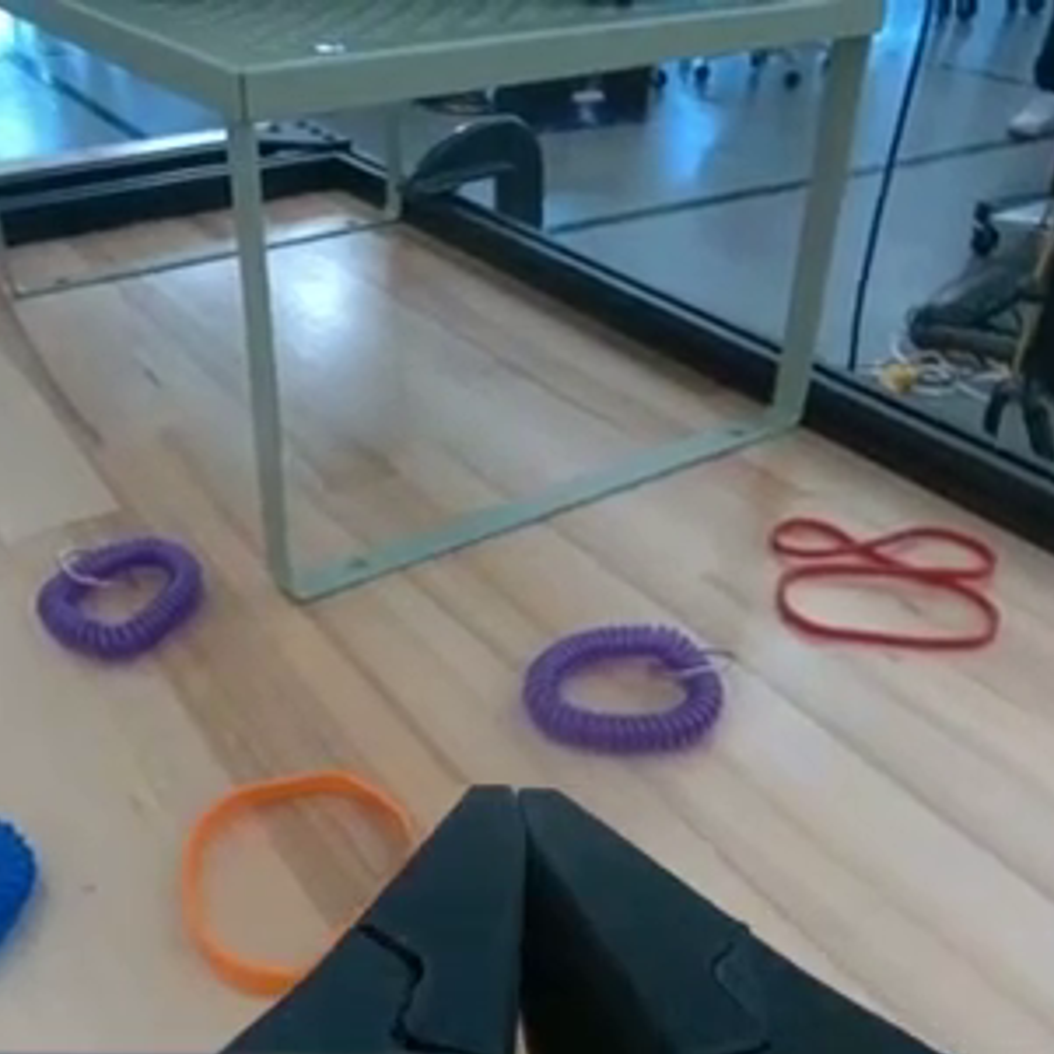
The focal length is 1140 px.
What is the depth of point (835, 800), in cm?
28.5
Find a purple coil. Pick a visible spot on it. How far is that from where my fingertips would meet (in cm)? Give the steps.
Where the fingertips would meet: pixel (533, 830), depth ~ 10.9 cm
Purple coil: pixel (611, 733), depth ~ 29.7 cm
Forward = object depth - fingertip depth = 29.7 - 10.9 = 18.8 cm
Right of the fingertips ~ 3.9 cm
Down from the fingertips ~ 0.7 cm
Distance = sqrt(forward**2 + right**2 + down**2) = sqrt(18.8**2 + 3.9**2 + 0.7**2) = 19.2 cm
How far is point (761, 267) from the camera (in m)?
3.01
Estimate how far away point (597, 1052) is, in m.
0.07
